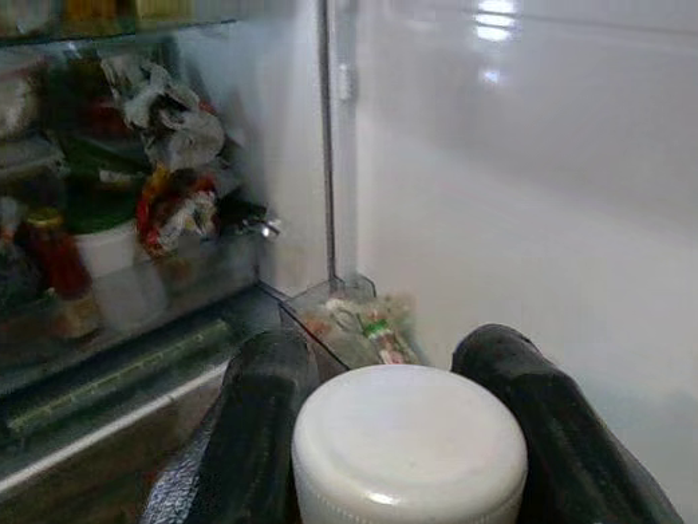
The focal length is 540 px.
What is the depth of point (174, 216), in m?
0.67
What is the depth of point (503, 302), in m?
0.46
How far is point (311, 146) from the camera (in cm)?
61.7
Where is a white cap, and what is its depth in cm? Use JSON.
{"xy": [410, 465], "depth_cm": 6.2}
